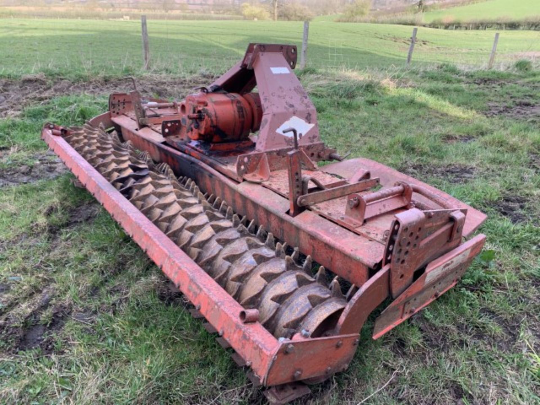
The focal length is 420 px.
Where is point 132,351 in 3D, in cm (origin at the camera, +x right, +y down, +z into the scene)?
(-82, 88, 247)

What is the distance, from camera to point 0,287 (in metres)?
3.06

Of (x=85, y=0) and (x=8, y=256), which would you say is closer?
(x=8, y=256)

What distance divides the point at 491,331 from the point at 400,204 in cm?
103

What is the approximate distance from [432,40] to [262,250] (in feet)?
104

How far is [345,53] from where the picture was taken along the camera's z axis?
23484 mm

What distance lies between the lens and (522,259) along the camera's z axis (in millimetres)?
3549

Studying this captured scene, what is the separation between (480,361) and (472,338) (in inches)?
8.0

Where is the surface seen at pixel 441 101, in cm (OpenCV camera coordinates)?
(395, -232, 961)

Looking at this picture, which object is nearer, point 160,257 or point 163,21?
point 160,257

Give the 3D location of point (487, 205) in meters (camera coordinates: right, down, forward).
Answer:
(2.34, 0.03, 4.49)

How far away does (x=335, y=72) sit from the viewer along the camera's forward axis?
11.7m

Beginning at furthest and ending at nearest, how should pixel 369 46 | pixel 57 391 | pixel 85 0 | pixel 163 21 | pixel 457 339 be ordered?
pixel 85 0, pixel 163 21, pixel 369 46, pixel 457 339, pixel 57 391

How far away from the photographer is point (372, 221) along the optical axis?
8.64ft

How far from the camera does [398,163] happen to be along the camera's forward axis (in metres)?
5.77

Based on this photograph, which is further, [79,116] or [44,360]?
[79,116]

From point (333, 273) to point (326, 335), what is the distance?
0.58 m

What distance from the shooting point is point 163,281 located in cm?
312

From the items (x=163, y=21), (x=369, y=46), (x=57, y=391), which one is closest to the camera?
(x=57, y=391)

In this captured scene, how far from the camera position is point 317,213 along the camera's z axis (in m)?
2.78

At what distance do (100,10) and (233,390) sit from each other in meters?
55.2

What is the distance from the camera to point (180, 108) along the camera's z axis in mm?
3959

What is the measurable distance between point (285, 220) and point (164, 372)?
1190 mm
